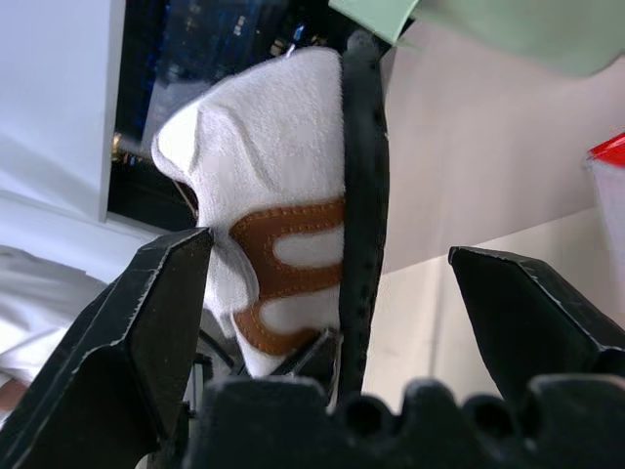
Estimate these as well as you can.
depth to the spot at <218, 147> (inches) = 4
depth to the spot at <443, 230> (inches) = 13
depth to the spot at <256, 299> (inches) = 4
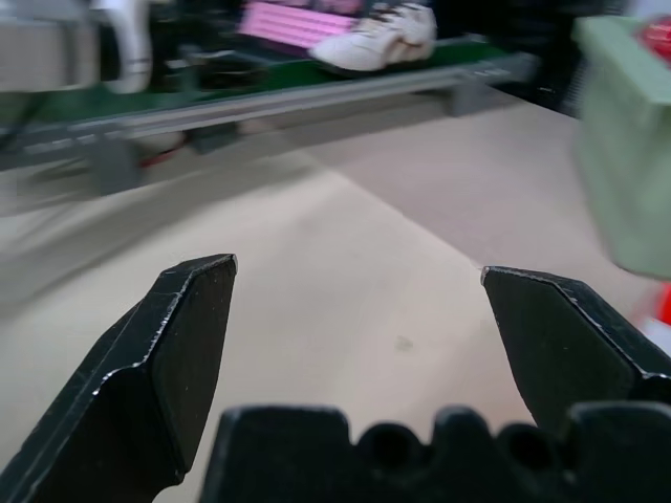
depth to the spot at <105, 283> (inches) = 12
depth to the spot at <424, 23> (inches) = 19
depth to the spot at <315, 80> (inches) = 19
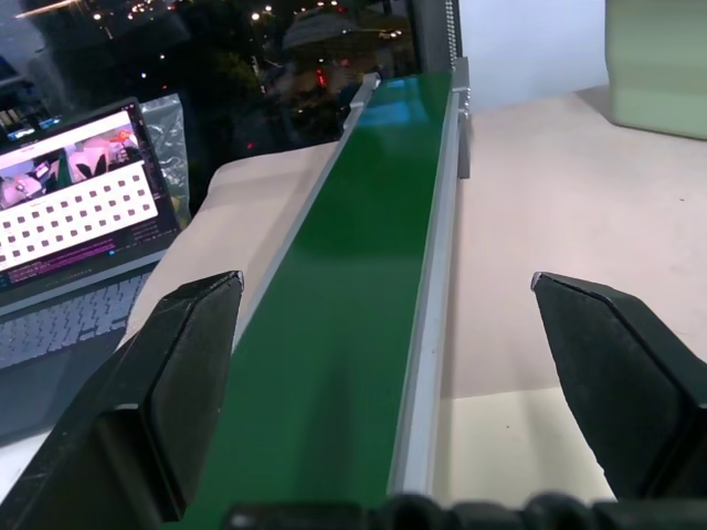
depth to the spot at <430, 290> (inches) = 7
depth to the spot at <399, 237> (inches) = 8
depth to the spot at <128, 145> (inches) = 23
